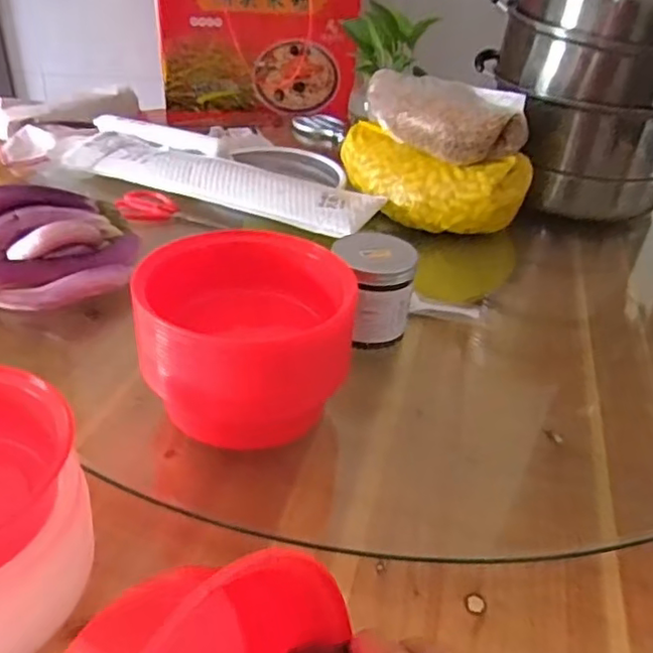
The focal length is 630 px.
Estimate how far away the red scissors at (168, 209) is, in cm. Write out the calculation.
Opposite edges: (122, 217), (228, 226)
Real size parallel to the image plane: about 14.4 cm
Apparent size = sqrt((228 - 122)^2 + (226 - 217)^2) = 106 px
Depth = focal length * real size / apparent size = 630 * 14.4 / 106 = 85.6 cm
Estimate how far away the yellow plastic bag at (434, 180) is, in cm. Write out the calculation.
Opposite edges: (340, 158), (526, 196)
Real size parallel to the image plane: about 25.8 cm
Apparent size = sqrt((526 - 340)^2 + (196 - 158)^2) = 190 px
Depth = focal length * real size / apparent size = 630 * 25.8 / 190 = 85.5 cm
